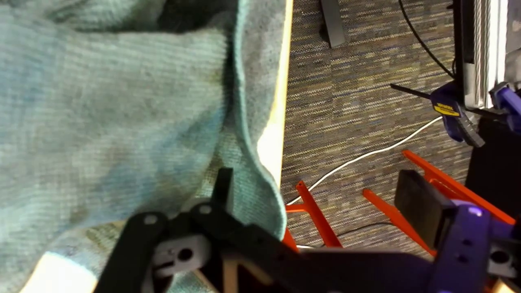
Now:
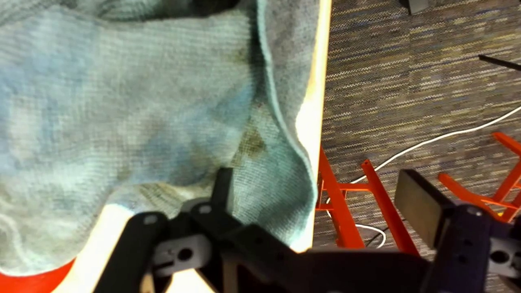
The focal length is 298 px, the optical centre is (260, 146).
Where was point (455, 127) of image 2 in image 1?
[373, 147]
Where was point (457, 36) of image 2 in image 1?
[369, 68]
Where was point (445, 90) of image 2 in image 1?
[362, 115]
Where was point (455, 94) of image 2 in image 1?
[371, 118]
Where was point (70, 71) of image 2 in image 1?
[20, 87]
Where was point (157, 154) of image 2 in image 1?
[120, 188]
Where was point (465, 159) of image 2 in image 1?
[383, 175]
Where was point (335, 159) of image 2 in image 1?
hidden
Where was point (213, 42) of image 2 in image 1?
[193, 60]
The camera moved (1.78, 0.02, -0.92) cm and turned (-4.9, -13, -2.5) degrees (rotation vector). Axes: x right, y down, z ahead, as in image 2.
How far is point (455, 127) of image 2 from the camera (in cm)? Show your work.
In image 1: (373, 147)
Lens distortion: small
With the camera's turn undone = (373, 147) rotated by (4.9, 13, 2.5) degrees = (460, 127)
Parallax in x = 460 - 455 = 5 px, too small to triangulate
Estimated depth ~ 132.5 cm
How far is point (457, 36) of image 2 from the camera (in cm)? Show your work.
In image 1: (369, 68)
Lens distortion: small
With the camera's turn undone = (369, 68) rotated by (4.9, 13, 2.5) degrees = (464, 36)
Parallax in x = 464 - 457 = 7 px, too small to triangulate
Estimated depth ~ 114.7 cm
